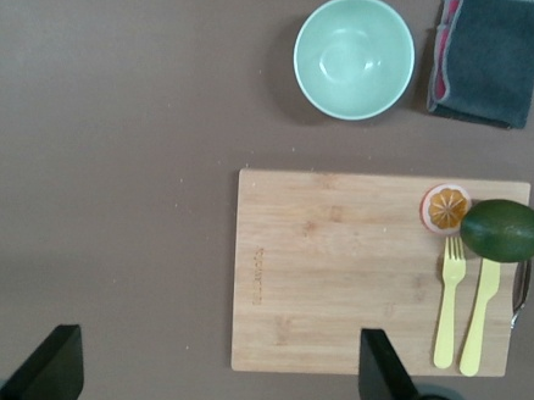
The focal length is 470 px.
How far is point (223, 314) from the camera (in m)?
0.553
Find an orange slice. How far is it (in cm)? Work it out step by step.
Location: (446, 201)
Endpoints: (432, 231), (455, 185)
Span in pixels = √((455 − 432)² + (231 − 185)²) = 51 px
Real span ≈ 5.7 cm
Distance from the camera = focal length × real span / span in pixels = 470 × 5.7 / 51 = 52.5 cm
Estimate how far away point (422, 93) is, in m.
0.522
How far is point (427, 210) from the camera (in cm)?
52.2
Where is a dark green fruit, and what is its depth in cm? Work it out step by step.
Location: (501, 229)
Endpoints: (494, 260), (513, 201)
Span in pixels = √((513 − 494)² + (260 − 201)²) = 62 px
Real span ≈ 6.4 cm
Distance from the camera = focal length × real span / span in pixels = 470 × 6.4 / 62 = 48.5 cm
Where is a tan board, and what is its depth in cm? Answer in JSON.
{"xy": [339, 257], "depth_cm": 53.1}
